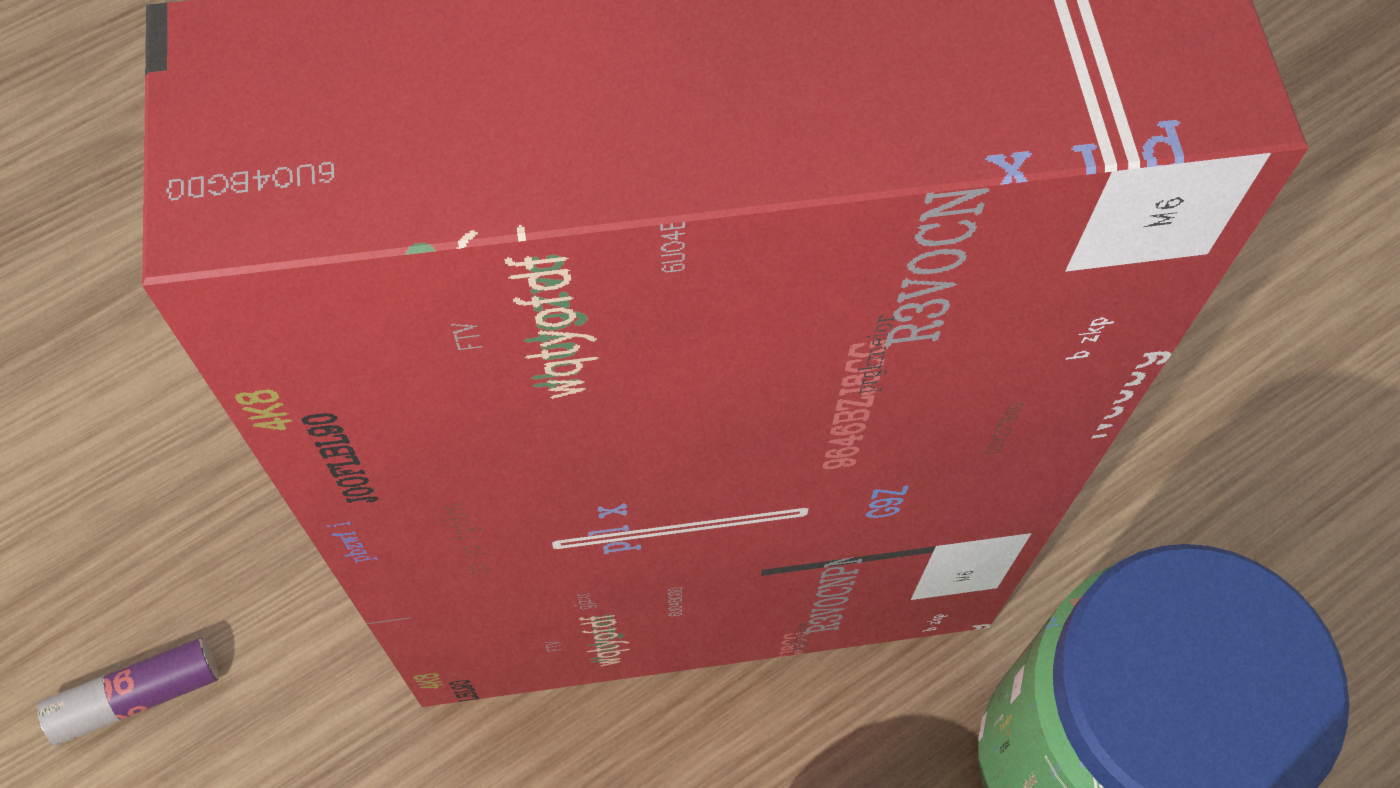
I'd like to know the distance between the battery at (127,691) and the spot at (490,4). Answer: Around 11.3 inches.
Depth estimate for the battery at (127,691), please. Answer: Around 17.4 inches.
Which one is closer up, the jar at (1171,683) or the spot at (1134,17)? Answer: The spot at (1134,17).
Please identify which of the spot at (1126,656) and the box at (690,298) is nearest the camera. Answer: The box at (690,298).
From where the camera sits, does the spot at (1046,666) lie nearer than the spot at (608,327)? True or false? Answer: False.
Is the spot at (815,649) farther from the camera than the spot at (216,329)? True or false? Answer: True.
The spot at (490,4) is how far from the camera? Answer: Around 9.4 inches.
